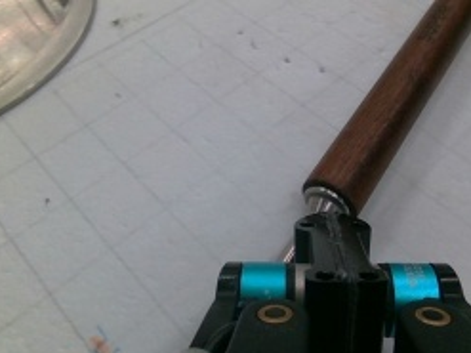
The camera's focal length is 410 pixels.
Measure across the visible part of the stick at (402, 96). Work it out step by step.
Physical size ~ 1.7 cm
Edges: (377, 80), (421, 108)
Size in the image = sqrt((421 - 377)**2 + (108 - 80)**2) = 52 px
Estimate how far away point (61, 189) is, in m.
0.125
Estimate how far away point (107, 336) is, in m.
0.100
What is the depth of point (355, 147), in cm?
10.4
